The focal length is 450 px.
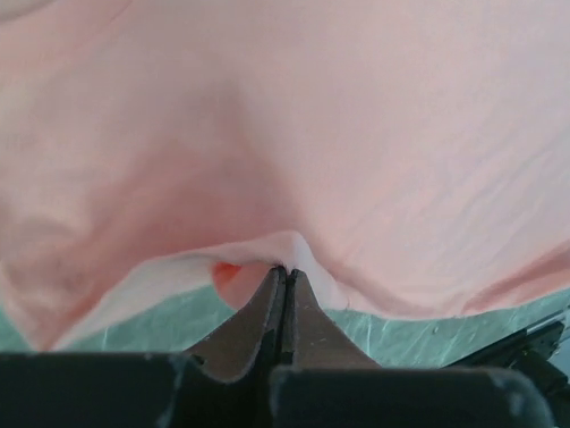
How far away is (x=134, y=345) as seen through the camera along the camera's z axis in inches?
11.72

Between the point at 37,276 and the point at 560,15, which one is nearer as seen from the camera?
the point at 37,276

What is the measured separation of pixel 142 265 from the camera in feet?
0.889

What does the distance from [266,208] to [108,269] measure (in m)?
0.105

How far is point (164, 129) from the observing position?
246mm

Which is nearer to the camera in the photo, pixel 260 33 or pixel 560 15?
pixel 260 33

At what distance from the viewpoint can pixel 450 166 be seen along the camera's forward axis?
0.365m

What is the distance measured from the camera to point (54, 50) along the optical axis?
0.207m

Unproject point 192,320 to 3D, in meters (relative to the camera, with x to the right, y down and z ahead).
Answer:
(-0.065, 0.074, 0.311)

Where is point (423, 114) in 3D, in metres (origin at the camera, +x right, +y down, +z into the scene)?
(0.103, -0.074, 0.327)

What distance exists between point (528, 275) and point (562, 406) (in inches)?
6.35

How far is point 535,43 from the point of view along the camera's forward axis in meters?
0.350

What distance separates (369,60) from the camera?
286 mm

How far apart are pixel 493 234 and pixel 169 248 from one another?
12.90 inches

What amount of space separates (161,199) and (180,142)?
3.5cm

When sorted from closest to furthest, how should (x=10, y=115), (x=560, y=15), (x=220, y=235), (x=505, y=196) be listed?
(x=10, y=115) → (x=220, y=235) → (x=560, y=15) → (x=505, y=196)

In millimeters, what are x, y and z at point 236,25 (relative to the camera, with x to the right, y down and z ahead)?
(-26, -100, 239)

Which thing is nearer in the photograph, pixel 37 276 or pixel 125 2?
pixel 125 2

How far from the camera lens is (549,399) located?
51.6 centimetres

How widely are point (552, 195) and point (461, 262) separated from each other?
0.133m

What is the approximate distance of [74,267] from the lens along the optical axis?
0.256 m

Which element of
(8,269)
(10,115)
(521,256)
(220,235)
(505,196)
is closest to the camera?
(10,115)

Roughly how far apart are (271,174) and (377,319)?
200 millimetres
